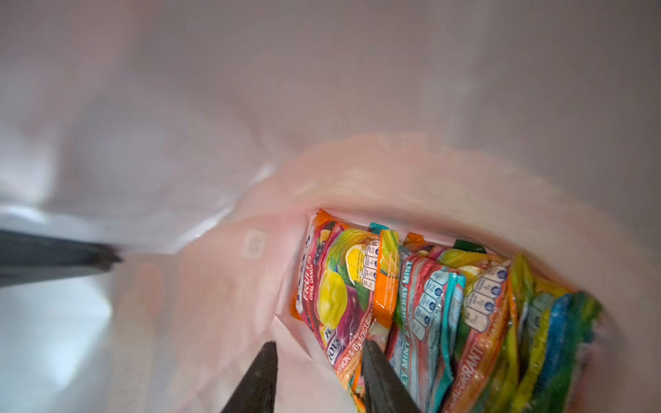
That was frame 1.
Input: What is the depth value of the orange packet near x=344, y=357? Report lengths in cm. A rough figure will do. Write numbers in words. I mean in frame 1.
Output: Eighteen centimetres
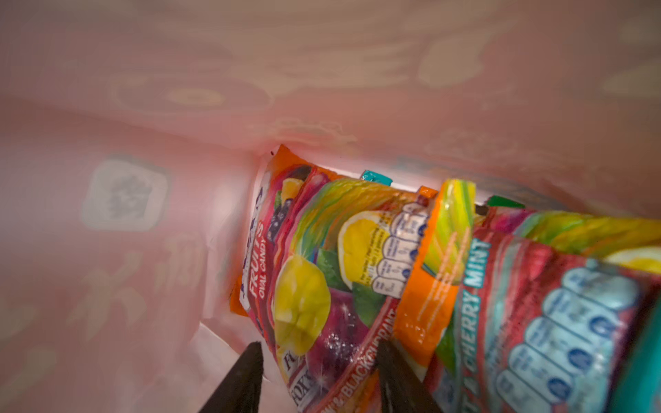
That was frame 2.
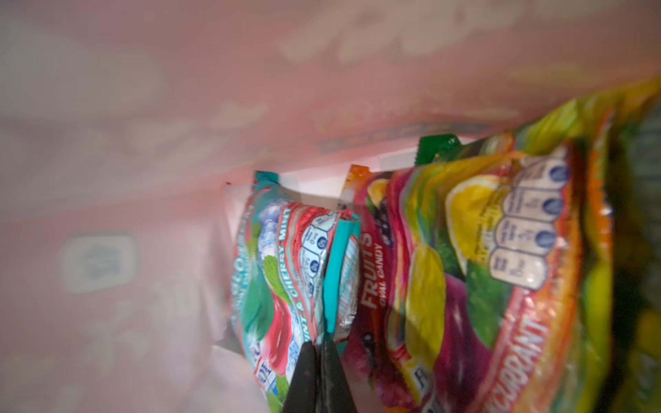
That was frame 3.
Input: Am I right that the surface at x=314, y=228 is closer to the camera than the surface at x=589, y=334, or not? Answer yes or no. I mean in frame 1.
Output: No
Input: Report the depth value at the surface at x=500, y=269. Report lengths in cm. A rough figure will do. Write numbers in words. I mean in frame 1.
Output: Eleven centimetres
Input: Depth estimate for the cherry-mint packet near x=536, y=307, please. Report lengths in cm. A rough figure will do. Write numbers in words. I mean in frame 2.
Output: Seven centimetres
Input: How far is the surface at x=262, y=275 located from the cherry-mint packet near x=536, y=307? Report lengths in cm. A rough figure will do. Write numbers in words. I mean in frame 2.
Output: Twelve centimetres
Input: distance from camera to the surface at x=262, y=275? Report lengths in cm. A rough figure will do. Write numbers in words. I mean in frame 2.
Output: Fourteen centimetres
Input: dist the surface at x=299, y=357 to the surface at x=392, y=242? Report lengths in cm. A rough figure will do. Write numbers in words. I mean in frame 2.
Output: Six centimetres
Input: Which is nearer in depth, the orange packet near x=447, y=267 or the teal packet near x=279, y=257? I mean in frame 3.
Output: The orange packet
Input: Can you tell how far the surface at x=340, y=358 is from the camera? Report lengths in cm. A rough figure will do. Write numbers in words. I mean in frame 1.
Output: Nineteen centimetres
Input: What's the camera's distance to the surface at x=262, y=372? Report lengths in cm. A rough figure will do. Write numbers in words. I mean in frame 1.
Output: Eight centimetres
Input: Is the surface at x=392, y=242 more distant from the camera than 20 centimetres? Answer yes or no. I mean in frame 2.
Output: No
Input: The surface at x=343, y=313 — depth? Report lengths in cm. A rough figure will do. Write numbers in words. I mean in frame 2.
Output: Ten centimetres
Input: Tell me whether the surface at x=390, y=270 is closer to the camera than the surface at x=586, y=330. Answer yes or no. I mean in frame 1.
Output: No
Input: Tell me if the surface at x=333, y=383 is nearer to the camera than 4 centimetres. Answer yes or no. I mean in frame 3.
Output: No
